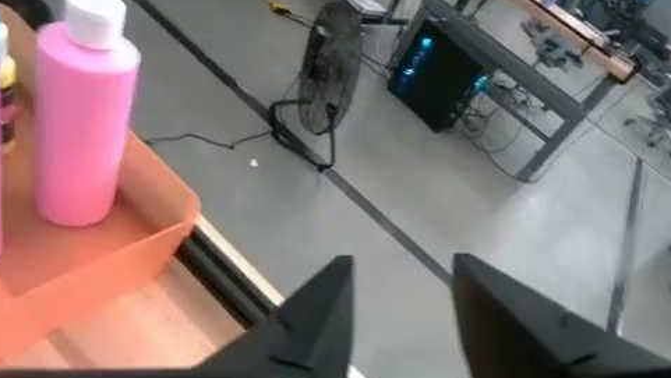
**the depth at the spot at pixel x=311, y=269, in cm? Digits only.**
151.9

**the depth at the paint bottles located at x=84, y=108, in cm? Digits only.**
26.5

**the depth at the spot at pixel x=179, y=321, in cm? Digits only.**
31.7

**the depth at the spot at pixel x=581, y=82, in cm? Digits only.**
315.1

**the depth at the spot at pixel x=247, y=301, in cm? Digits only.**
33.1

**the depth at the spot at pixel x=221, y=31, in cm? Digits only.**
237.4

